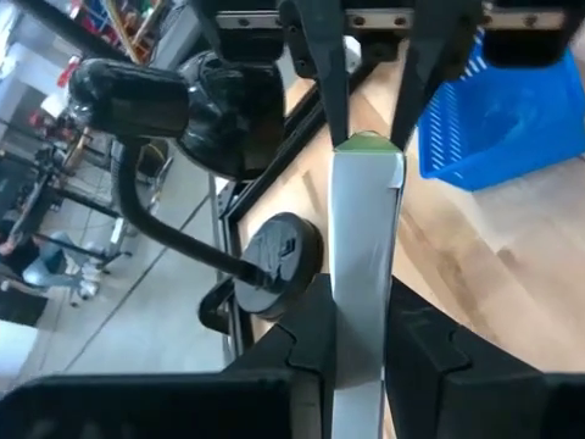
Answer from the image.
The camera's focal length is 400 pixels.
Q: Where along the depth axis is the surface at (374, 73), counting from the camera? A rough figure will do. Reply in plain English.
A: It's roughly 504 mm from the lens.
Q: distance from camera to the surface at (20, 217)? A rough figure will do. Reply in plain English.
A: Its depth is about 3559 mm.
Q: Would you say the surface at (369, 227) sits under 40 mm away from the camera? Answer yes or no.
A: No
Q: I'd like to know which is nearer the camera: the surface at (113, 90) or the surface at (445, 327). Reply in plain English.
A: The surface at (445, 327) is in front.
Q: What's the straight distance from the surface at (113, 90) over to the surface at (445, 327)? A rough figure will do. Reply in plain English.
A: I get 292 mm.
